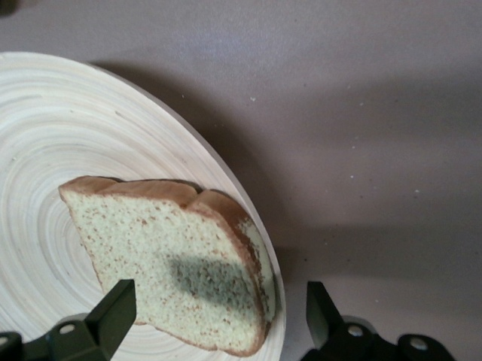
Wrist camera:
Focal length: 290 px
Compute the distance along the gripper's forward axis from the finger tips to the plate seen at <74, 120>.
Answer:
About 2.5 centimeters.
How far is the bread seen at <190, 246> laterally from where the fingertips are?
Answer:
Left 1.6 centimeters.
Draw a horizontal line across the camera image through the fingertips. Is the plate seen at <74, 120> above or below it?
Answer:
Above.
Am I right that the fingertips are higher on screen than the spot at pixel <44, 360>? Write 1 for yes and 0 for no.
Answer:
1.
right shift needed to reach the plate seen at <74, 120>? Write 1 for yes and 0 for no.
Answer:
0
